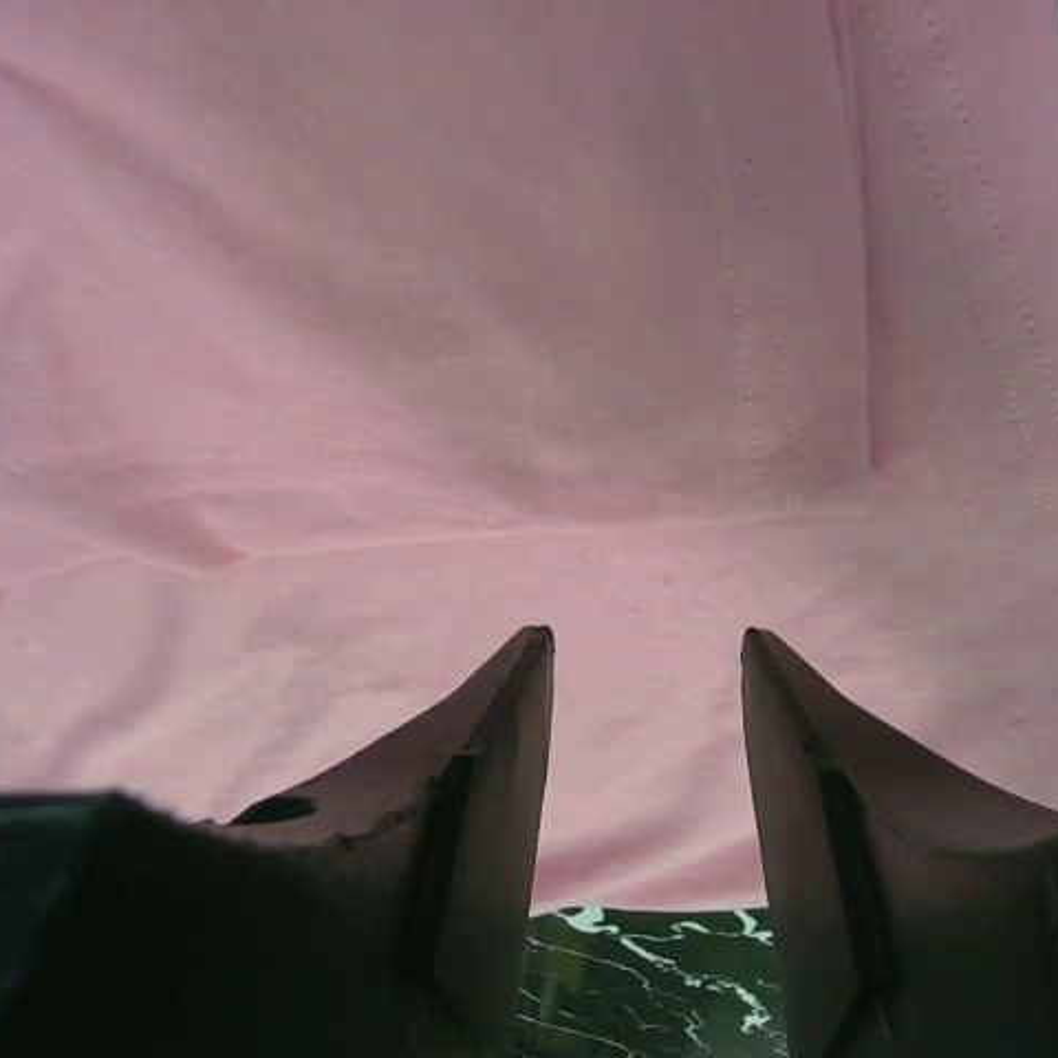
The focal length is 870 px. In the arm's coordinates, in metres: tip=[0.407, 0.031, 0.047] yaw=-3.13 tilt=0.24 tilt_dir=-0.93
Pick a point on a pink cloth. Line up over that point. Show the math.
Pink cloth: at (389, 331)
Spot straight below the gripper: (671, 524)
Error right in the picture ≈ -0.051 m
Error up in the picture ≈ 0.042 m
Picture right, in the arm's axes = (cos(yaw), sin(yaw)) = (cos(-3.13), sin(-3.13)) = (-1.000, -0.012)
Picture up, in the arm's axes = (-sin(yaw), cos(yaw)) = (0.012, -1.000)
Move = error right × picture right + error up × picture up = -0.051 × (-1.000, -0.012) + 0.042 × (0.012, -1.000) = (0.052, -0.041) m
New position = tip + move = (0.407, 0.031) + (0.052, -0.041) = (0.459, -0.010) m
Length of the move = √(0.052² + (-0.041)²) = 0.066 m
Already lined up (within 0.02 m)? 0.066 ≥ 0.02, so no
